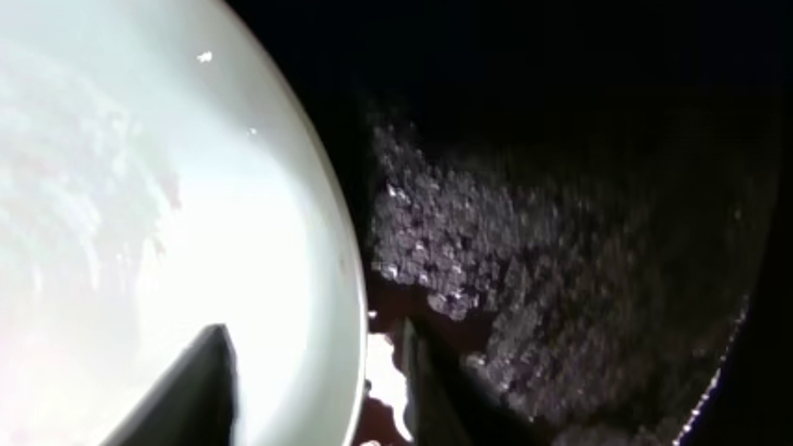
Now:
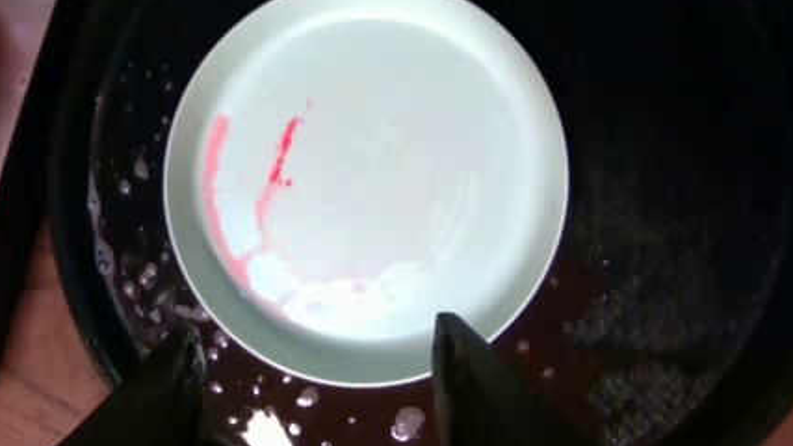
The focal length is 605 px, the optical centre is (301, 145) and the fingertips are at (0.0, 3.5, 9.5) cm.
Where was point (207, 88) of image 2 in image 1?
out of view
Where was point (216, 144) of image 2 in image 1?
out of view
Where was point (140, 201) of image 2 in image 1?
out of view
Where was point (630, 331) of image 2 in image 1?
[534, 398]
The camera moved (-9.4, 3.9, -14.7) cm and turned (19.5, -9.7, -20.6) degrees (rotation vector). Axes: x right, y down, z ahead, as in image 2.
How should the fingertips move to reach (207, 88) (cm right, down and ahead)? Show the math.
Match in image 1: out of view, so can't triangulate
Depth by eye ≈ 31.4 cm
Right of the camera = (x - centre x) × depth / focal length = (207 - 301) × 31.4 / 605 = -4.9 cm
Down from the camera = (y - centre y) × depth / focal length = (88 - 145) × 31.4 / 605 = -3.0 cm
From the fingertips = (right, down, depth) - fingertips = (-4.9, -3.0, 31.4) - (0.0, 3.5, 9.5) = (-4.9, -6.5, 21.9) cm
Would the fingertips close on that exact spot? no
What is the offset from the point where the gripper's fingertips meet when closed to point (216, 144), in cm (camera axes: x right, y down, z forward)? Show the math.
Match in image 1: out of view, so can't triangulate
Depth by eye ≈ 31.5 cm
Right of the camera = (x - centre x) × depth / focal length = (216 - 301) × 31.5 / 605 = -4.4 cm
Down from the camera = (y - centre y) × depth / focal length = (144 - 145) × 31.5 / 605 = -0.1 cm
From the fingertips = (right, down, depth) - fingertips = (-4.4, -0.1, 31.5) - (0.0, 3.5, 9.5) = (-4.4, -3.6, 22.0) cm
Would the fingertips close on that exact spot? no
